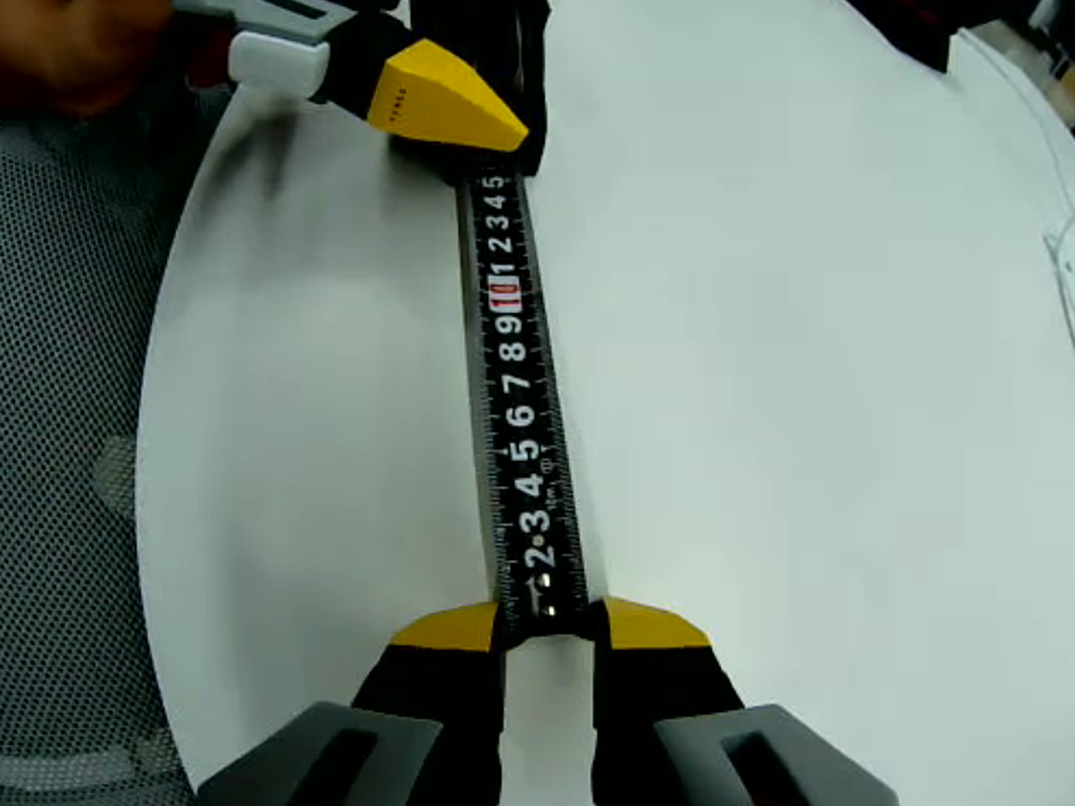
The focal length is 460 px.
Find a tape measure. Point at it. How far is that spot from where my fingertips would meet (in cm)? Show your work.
Where the fingertips would meet: at (563, 582), depth ≈ 12.5 cm
Tape measure: at (524, 459), depth ≈ 11.9 cm
Ahead = object depth - fingertip depth = 11.9 - 12.5 = -0.6 cm
Right of the fingertips ≈ -1.1 cm
Down from the fingertips ≈ -3.9 cm
Straight-line distance = √(ahead² + right² + down²) = √((-0.6)² + (-1.1)² + (-3.9)²) = 4.1 cm
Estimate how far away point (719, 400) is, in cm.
14.7
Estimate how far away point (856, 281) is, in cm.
16.2
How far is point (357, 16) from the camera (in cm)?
10.7
